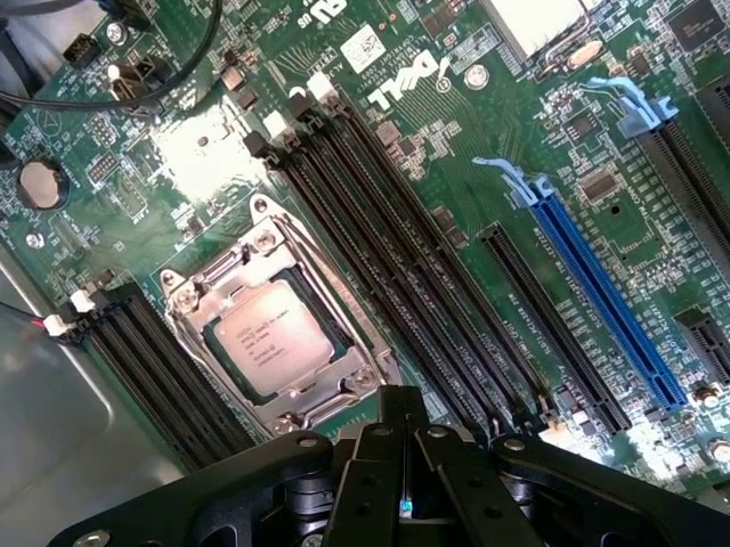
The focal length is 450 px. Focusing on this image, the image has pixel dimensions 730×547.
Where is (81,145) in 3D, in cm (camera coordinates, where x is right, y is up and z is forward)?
(-12.3, 5.8, 19.3)

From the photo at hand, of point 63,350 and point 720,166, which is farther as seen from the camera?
point 63,350

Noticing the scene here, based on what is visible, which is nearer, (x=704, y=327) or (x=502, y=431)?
(x=704, y=327)

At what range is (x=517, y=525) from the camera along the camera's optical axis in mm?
71

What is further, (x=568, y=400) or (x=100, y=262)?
(x=100, y=262)

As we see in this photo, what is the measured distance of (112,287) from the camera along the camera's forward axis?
0.207 metres

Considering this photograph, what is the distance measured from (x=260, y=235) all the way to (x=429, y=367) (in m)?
0.085

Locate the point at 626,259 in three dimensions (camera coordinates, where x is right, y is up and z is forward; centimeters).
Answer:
(9.4, 0.7, 16.0)

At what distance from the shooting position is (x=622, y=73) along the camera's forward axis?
146mm

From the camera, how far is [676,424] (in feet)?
0.557

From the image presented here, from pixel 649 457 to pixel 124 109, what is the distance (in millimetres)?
244

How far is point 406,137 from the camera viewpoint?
16.5 cm

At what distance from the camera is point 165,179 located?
18.9cm

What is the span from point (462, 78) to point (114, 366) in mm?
198

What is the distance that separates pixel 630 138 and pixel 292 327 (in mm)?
141

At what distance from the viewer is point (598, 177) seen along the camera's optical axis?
156 millimetres

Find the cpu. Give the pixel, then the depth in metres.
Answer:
(270, 339), 0.187 metres

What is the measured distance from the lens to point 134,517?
76mm
